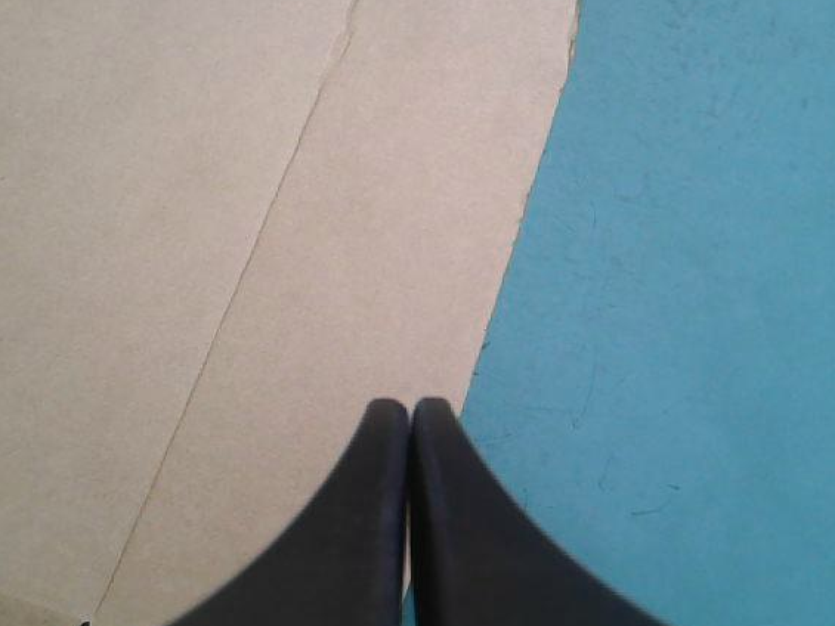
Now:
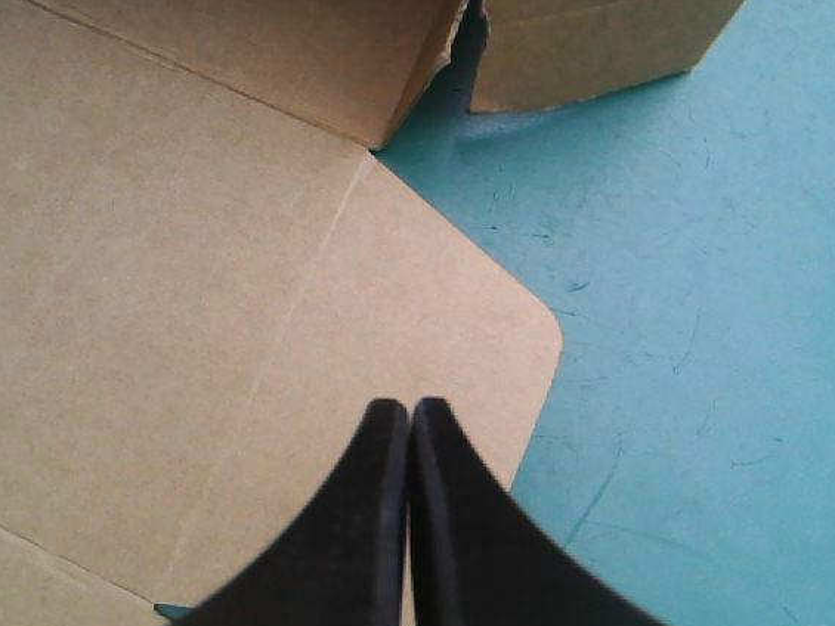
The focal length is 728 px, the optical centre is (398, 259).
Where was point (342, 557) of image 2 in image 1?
on the gripper
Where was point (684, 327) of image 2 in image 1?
[582, 381]
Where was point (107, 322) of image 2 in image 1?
[7, 407]
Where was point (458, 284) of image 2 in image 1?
[365, 350]
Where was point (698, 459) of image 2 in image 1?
[600, 511]
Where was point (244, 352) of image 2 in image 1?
[151, 430]
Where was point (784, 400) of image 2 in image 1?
[677, 448]
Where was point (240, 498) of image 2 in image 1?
[148, 582]
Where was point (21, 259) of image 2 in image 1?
out of view
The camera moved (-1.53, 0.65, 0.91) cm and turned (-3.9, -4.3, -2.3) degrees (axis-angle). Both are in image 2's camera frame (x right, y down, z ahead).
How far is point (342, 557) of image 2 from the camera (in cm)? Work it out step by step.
Match in image 1: it moves with the camera, so can't triangulate
Depth by eye: about 7.5 cm
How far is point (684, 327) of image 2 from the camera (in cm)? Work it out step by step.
Match in image 1: (582, 381)
Lens distortion: small
With the camera's turn undone = (582, 381) rotated by (3.9, 4.3, 2.3) degrees = (635, 341)
Shift in x = 635 - 684 = -49 px
Pixels from centre = 635 - 398 = 237 px
Depth = (focal length * move right - pixels from centre * move ahead) / shift = (728 * (-1.53) - 237 * 0.91) / (-49) = (-1113.84 - 215.67) / (-49) = -1329.51 / (-49) = 27.1 cm
